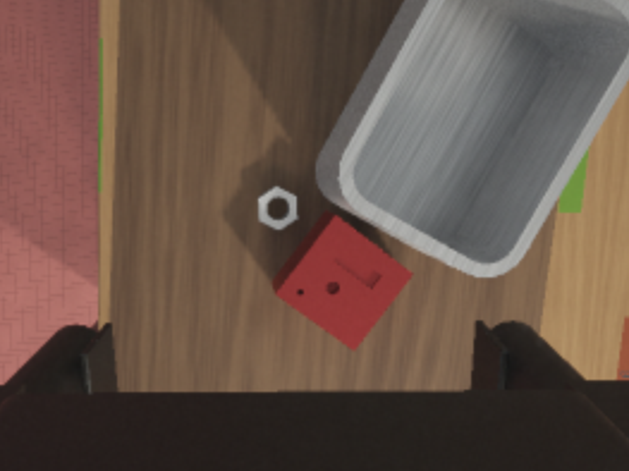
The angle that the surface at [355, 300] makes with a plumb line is 89°.
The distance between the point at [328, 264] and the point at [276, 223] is 2 inches.
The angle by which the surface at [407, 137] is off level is 0°.
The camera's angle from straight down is 11°.
